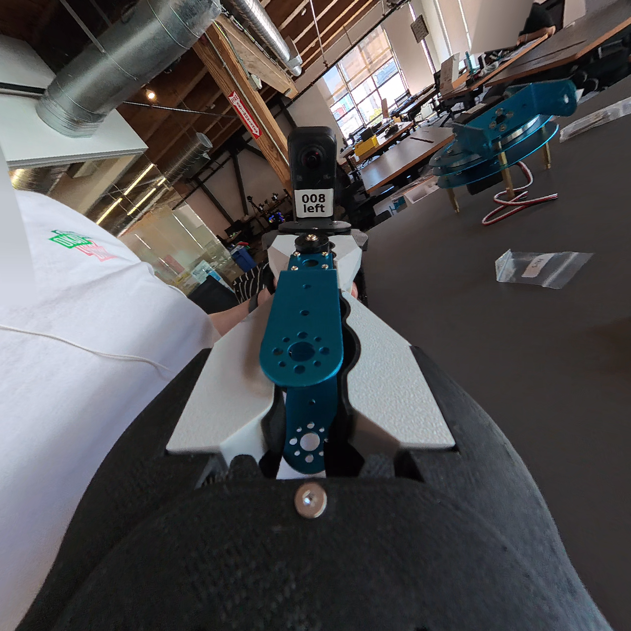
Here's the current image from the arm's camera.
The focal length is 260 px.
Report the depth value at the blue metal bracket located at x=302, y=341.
8.5 centimeters

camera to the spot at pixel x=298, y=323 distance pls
9.1 centimeters

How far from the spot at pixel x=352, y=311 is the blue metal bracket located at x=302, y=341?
3.6 centimeters

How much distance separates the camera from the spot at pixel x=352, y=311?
11.4 centimeters

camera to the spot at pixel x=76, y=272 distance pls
22.2 centimeters

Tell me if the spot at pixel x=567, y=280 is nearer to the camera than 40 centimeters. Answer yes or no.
yes

